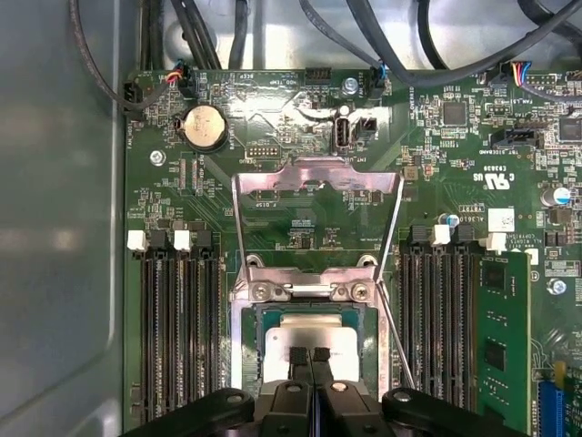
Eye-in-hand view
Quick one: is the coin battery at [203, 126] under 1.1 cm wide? no
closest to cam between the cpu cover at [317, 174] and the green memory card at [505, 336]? cpu cover
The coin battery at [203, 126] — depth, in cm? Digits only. 17.0
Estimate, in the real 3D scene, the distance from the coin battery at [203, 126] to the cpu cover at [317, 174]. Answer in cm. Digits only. 7.4
